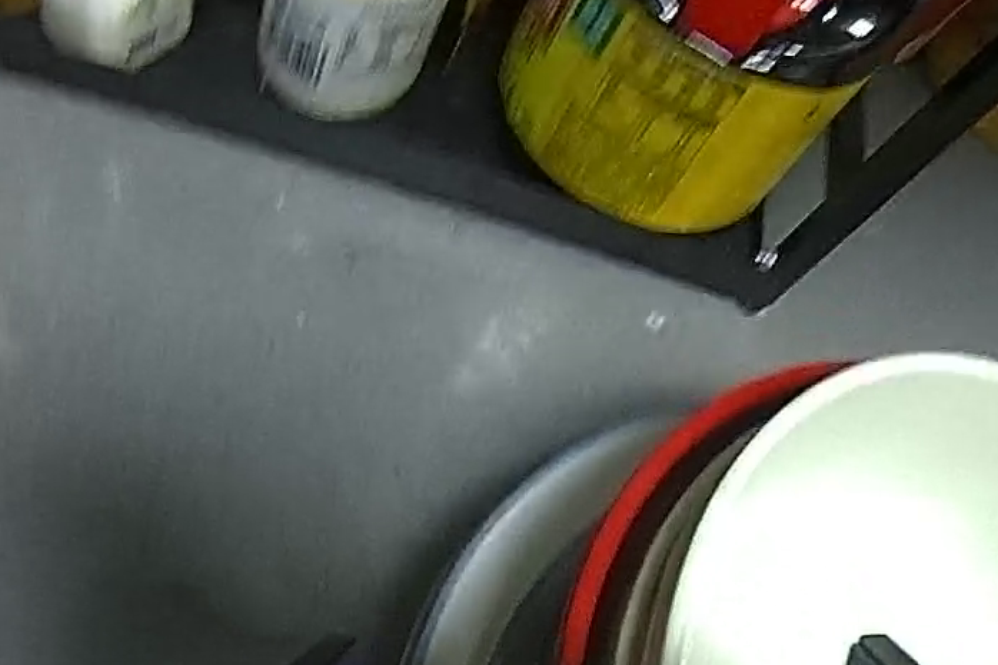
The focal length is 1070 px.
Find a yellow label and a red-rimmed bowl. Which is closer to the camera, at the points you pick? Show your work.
Yellow label: pixel (672, 140), depth: about 27.8 cm
Red-rimmed bowl: pixel (632, 521), depth: about 19.2 cm
Comparison: 19.2 < 27.8
Answer: red-rimmed bowl
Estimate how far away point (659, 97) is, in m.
0.265
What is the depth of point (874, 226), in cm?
39.0
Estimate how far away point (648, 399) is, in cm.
32.5
